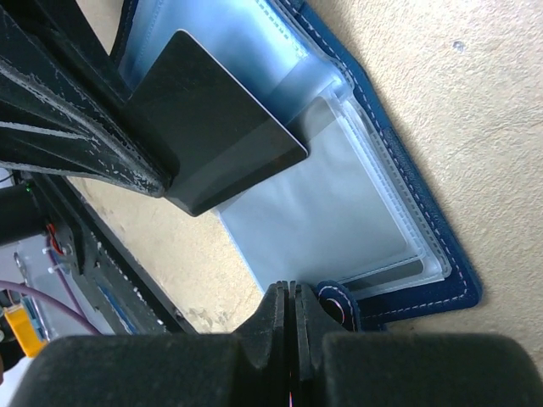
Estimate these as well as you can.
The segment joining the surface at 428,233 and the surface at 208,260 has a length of 14.5 cm.
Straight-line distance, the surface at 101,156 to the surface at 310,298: 10.0 cm.
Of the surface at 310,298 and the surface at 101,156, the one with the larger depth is the surface at 101,156.
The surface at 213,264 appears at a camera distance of 21.7 cm.
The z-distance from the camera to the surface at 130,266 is 33.3 cm.
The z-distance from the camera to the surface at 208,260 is 22.0 cm.
